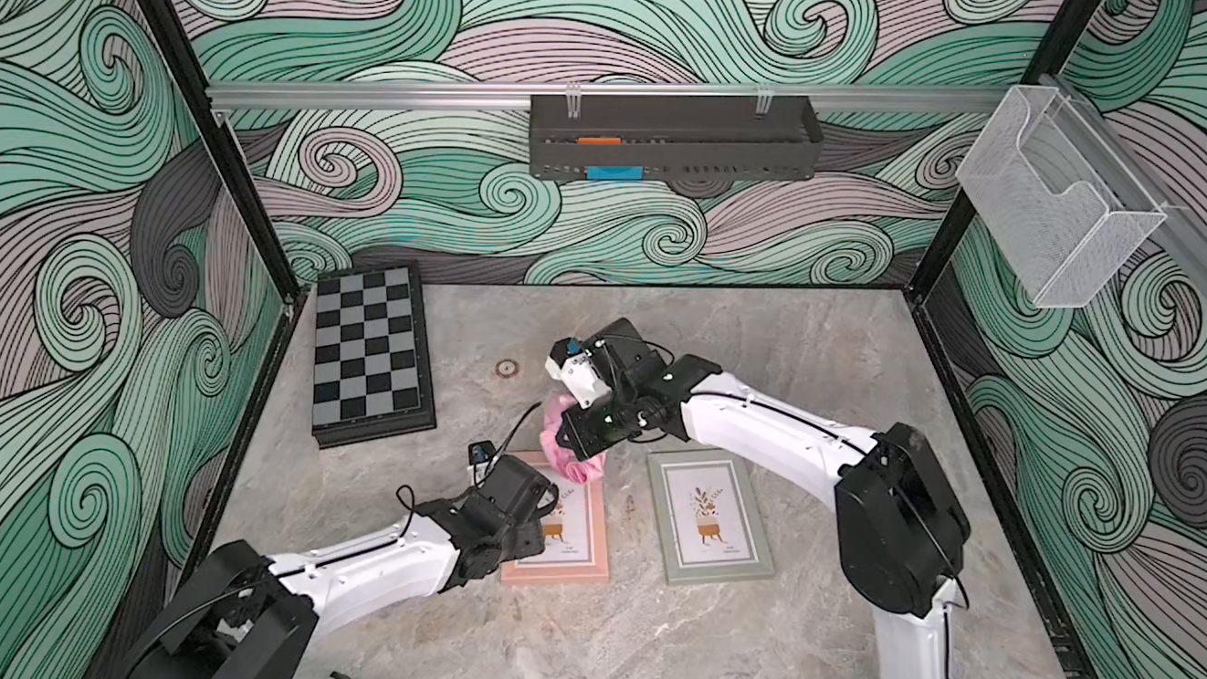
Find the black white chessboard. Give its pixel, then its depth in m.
(372, 370), 1.067 m
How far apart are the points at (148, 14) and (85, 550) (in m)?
0.676
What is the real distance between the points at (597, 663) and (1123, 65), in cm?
98.7
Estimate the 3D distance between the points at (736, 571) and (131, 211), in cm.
91.2
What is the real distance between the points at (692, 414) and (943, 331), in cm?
82.0
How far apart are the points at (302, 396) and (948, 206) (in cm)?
113.6
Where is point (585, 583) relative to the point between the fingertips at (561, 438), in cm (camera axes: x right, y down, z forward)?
3.2, 19.0, -2.0
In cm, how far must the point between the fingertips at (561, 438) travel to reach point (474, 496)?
21.9
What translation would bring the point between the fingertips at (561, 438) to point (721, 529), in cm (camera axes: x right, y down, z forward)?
22.1, 12.9, 1.7
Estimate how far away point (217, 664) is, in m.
0.450
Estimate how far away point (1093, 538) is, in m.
0.870
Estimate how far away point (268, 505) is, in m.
0.959
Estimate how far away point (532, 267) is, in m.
1.250
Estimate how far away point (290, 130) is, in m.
1.029
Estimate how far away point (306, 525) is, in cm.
93.7
